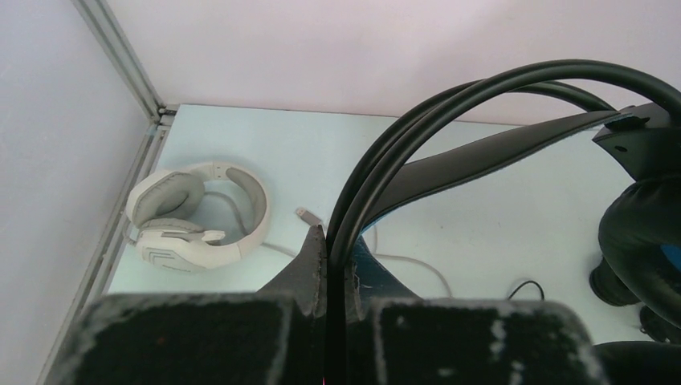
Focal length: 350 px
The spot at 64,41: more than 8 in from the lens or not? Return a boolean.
True

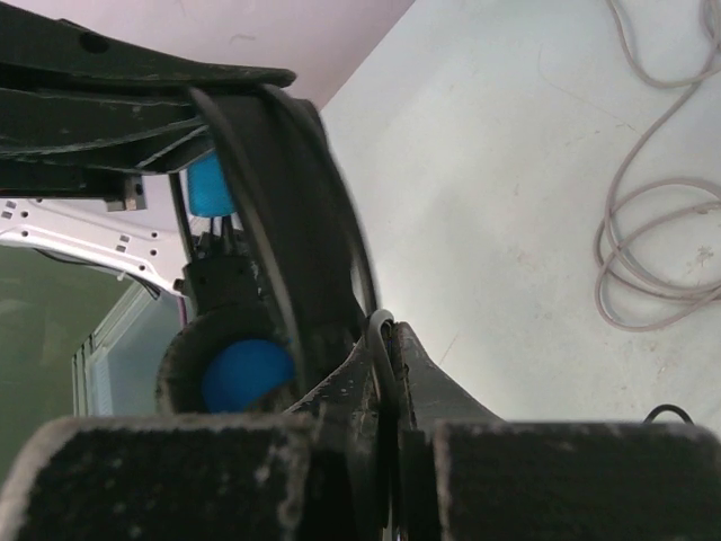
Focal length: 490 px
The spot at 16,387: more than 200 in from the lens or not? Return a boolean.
False

